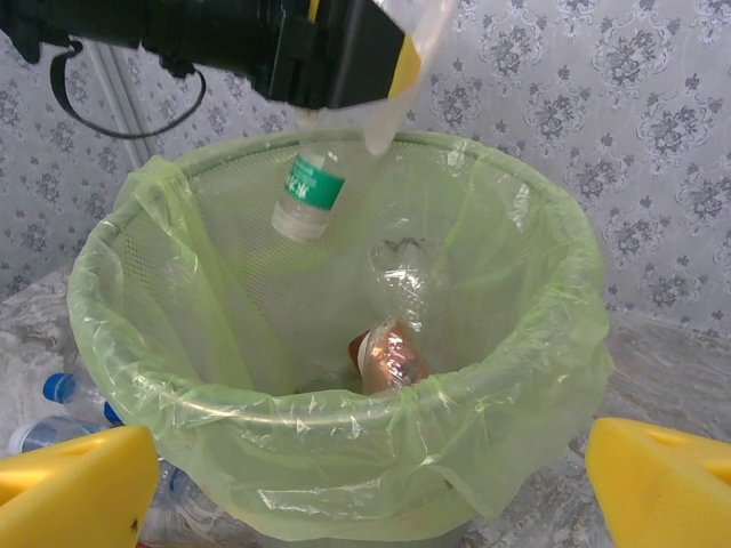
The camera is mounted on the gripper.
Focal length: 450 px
How far off is the point at 241,67 from the bottle located at 308,188? (Unit: mm) Roughly is fine. Write numbers in words. Answer: ninety-five millimetres
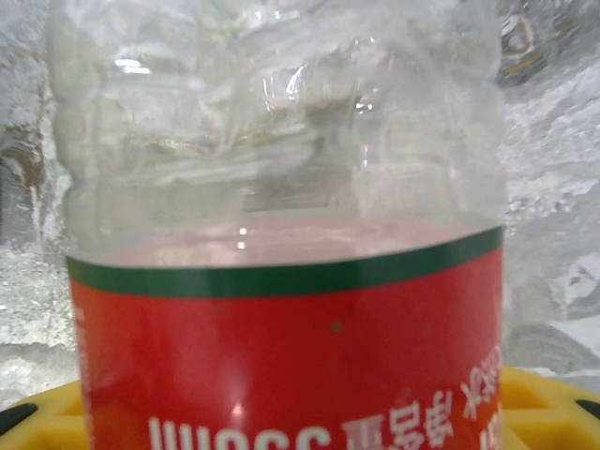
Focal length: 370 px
How far off is the point at 22,333 from the point at 89,84? (Unit: mm) Roughly is fine. Write numbers in words. Answer: one hundred one millimetres
